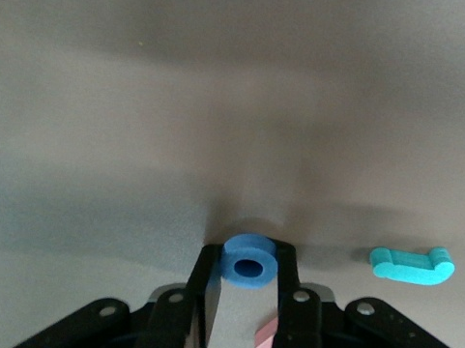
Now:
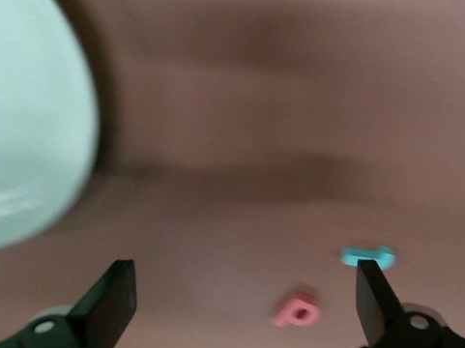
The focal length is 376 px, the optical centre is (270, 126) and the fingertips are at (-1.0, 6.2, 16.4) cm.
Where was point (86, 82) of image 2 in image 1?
out of view
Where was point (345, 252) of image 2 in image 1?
[379, 258]
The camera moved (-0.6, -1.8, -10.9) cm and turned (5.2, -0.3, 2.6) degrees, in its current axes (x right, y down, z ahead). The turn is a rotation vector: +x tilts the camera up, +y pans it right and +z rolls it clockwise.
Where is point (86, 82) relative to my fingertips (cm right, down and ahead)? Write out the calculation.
Match in image 1: out of view, so can't triangulate
Depth ≈ 18.3 cm
Right of the camera = (x - centre x) * depth / focal length = (86 - 270) * 18.3 / 376 = -9.0 cm
Down from the camera = (y - centre y) * depth / focal length = (82 - 126) * 18.3 / 376 = -2.1 cm
From the fingertips = (right, down, depth) - fingertips = (-9.0, -2.1, 18.3) - (-1.0, 6.2, 16.4) = (-8.0, -8.3, 1.9) cm
Between the fingers? no
